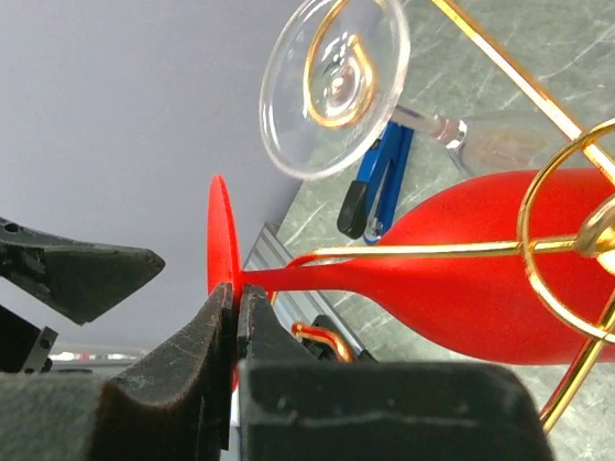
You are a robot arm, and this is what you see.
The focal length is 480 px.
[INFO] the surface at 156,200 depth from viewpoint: 65.1 centimeters.
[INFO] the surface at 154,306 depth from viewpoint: 77.5 centimeters.
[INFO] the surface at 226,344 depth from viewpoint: 9.4 centimeters.
